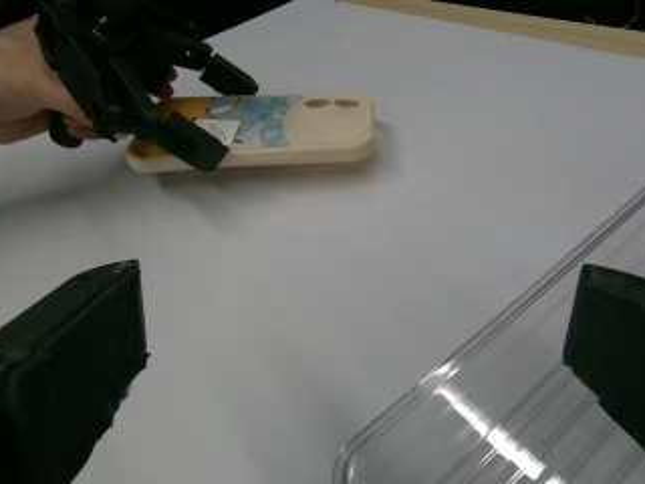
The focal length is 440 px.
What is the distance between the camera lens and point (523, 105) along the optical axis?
1.032 feet

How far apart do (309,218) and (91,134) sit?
17.8 centimetres

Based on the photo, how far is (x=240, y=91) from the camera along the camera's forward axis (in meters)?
0.336

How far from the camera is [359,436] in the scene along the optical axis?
0.175m

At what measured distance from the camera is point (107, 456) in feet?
0.623

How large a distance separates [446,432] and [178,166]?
0.749 feet

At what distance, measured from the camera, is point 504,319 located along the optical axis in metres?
0.198

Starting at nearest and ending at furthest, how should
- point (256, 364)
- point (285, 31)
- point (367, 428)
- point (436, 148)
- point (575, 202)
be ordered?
1. point (367, 428)
2. point (256, 364)
3. point (575, 202)
4. point (436, 148)
5. point (285, 31)

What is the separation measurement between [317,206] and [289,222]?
0.069 feet

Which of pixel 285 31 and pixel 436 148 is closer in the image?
pixel 436 148

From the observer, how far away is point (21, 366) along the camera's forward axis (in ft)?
0.181

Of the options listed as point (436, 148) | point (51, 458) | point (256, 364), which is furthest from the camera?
point (436, 148)

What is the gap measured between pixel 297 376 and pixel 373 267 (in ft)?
0.235

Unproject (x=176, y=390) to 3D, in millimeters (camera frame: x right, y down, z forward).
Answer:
(-70, 71, 207)

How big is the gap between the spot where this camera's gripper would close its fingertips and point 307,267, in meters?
0.134

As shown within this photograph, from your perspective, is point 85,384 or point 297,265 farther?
point 297,265

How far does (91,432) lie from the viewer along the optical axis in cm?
7.0

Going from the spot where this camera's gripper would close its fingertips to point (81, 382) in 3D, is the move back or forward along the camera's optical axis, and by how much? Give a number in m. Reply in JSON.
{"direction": "back", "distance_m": 0.046}

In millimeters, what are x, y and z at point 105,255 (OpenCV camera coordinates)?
(-146, 9, 289)

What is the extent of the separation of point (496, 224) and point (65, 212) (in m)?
0.311

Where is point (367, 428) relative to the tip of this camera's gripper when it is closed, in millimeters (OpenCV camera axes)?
(13, 69, 64)

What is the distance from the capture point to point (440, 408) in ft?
0.583

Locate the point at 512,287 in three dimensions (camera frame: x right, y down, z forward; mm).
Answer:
(91, 22, 211)

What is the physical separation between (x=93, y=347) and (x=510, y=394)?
0.161m

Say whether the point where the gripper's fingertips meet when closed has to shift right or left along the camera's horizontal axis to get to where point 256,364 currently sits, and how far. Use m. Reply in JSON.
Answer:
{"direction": "left", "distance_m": 0.037}

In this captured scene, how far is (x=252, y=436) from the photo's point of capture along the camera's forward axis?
0.604ft
